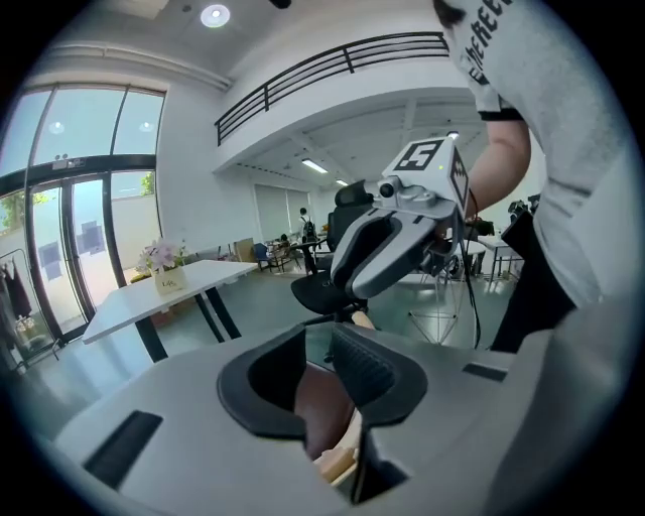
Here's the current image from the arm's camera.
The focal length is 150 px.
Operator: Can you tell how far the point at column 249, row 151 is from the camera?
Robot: About 236 centimeters.
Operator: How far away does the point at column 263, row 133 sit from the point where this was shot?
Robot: About 201 centimeters.
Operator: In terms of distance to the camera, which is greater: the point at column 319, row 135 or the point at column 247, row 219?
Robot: The point at column 247, row 219.
